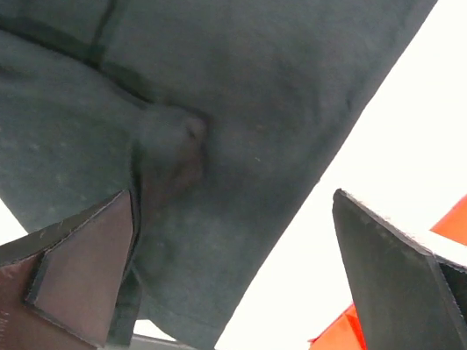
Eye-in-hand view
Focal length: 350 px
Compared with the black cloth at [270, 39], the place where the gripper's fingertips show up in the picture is lower.
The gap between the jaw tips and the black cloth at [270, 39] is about 3 in.
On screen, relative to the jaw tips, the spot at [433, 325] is lower.
